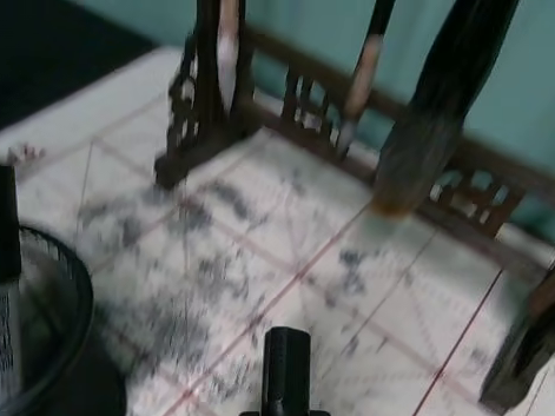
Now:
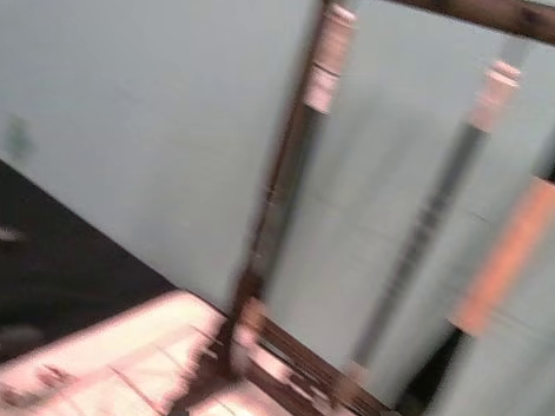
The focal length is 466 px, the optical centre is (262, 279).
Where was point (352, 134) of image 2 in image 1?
out of view
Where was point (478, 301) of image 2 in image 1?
out of view
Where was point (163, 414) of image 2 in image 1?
[151, 177]
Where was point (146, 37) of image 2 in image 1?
out of view
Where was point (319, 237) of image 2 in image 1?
out of view
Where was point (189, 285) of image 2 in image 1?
[175, 39]
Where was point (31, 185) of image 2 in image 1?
out of view
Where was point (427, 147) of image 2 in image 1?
out of view
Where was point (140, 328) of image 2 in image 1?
[120, 92]
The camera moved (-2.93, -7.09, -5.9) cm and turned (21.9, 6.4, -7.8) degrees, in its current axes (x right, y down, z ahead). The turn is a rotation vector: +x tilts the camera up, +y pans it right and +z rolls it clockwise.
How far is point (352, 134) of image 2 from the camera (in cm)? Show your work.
In image 1: out of view, so can't triangulate
Estimated depth ≈ 38.1 cm
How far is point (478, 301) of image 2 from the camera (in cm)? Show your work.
In image 1: out of view, so can't triangulate
Estimated depth ≈ 22.8 cm
